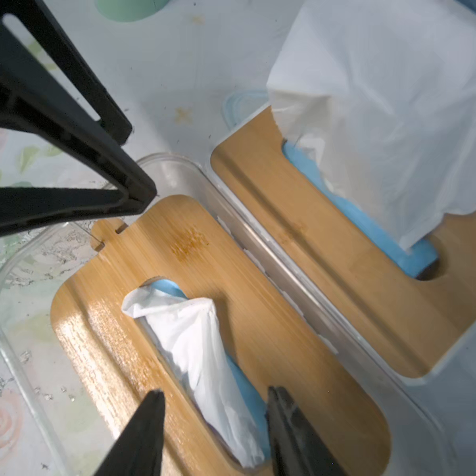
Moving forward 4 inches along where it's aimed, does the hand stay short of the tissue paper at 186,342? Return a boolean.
False
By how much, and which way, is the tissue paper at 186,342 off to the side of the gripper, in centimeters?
left by 1.3
